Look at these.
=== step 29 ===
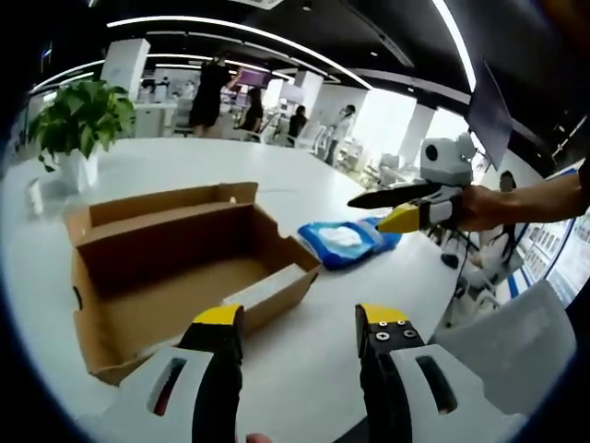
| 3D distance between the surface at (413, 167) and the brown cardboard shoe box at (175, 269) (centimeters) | 463.1 |
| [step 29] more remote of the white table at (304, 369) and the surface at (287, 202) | surface at (287, 202) |
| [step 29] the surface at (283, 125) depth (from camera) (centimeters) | 310.2 |
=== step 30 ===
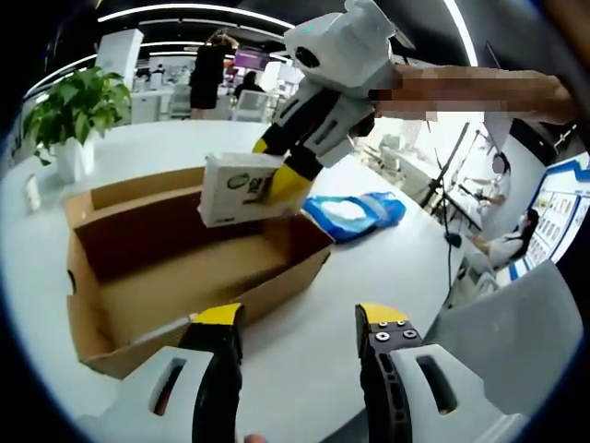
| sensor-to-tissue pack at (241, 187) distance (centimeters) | 16.0 |
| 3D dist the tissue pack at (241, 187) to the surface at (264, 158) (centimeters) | 3.5 |
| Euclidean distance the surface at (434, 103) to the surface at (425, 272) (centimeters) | 37.8 |
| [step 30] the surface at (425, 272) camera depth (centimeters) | 37.9 |
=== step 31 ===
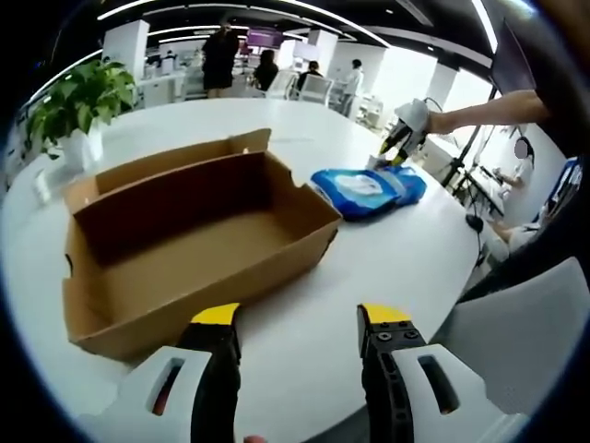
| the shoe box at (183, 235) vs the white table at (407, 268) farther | white table |
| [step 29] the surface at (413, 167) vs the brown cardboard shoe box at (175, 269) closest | brown cardboard shoe box at (175, 269) |
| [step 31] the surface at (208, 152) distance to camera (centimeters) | 35.1 |
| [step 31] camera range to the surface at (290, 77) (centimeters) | 216.2 |
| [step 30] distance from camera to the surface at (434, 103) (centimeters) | 12.8 |
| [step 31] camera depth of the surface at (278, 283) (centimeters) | 21.2 |
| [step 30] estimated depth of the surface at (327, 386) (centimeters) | 16.2 |
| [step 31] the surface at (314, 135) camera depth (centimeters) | 61.5 |
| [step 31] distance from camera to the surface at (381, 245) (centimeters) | 31.4 |
